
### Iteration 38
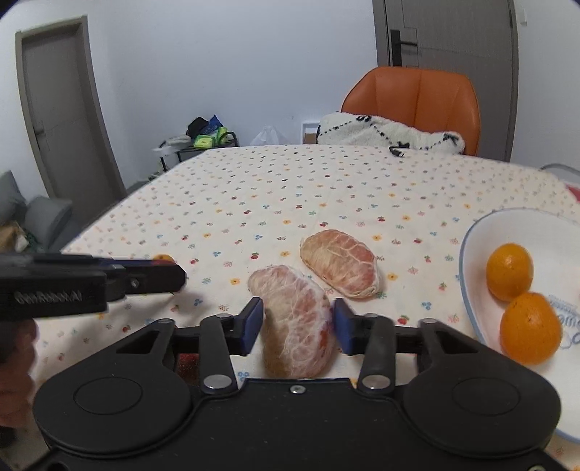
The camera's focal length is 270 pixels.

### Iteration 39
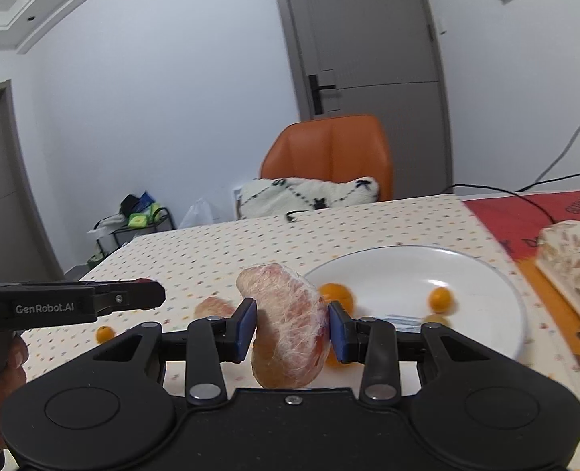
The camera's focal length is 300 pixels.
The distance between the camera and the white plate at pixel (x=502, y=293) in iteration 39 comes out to 0.205 m.
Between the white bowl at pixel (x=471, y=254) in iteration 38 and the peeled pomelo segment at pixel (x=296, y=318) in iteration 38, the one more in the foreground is the peeled pomelo segment.
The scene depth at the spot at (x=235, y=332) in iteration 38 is 0.094 m.
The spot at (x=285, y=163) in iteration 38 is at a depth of 0.413 m.
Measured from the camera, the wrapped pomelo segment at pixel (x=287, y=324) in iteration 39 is 0.125 m away.
